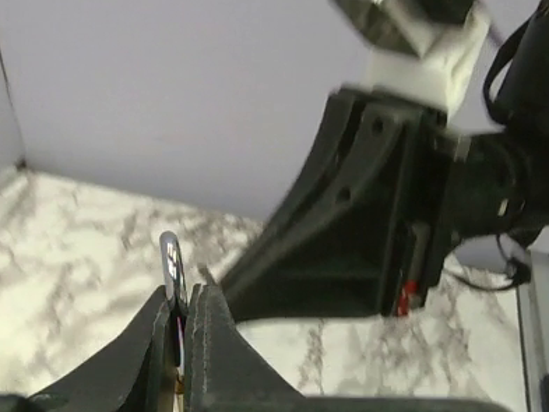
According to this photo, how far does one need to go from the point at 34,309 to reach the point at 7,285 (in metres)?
0.058

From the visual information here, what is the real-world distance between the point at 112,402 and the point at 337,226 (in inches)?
7.31

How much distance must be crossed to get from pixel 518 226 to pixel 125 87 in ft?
1.956

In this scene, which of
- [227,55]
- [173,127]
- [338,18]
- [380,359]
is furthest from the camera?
[173,127]

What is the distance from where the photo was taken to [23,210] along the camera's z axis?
29.03 inches

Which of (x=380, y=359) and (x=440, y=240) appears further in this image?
(x=380, y=359)

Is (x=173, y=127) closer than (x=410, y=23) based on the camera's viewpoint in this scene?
No

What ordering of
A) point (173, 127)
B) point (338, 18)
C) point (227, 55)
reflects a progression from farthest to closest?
1. point (173, 127)
2. point (227, 55)
3. point (338, 18)

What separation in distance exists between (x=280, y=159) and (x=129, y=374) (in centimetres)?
67.2

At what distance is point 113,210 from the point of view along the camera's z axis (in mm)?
752

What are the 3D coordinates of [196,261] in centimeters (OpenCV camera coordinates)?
(-9.8, 7.0, 67.4)

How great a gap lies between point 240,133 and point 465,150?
0.529 meters

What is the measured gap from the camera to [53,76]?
2.546 feet

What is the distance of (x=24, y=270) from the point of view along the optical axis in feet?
2.081

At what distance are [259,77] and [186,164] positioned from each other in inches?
6.95

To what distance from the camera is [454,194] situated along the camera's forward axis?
0.245m

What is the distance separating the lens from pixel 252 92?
708 millimetres

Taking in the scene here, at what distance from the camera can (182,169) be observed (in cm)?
80.0

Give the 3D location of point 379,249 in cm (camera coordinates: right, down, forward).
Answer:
(4.7, 2.0, 25.8)

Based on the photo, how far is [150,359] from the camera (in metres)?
0.089

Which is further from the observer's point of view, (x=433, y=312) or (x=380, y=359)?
(x=433, y=312)

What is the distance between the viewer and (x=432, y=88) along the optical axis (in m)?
0.245

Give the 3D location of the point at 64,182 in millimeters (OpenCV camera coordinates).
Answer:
(-318, -36, 803)
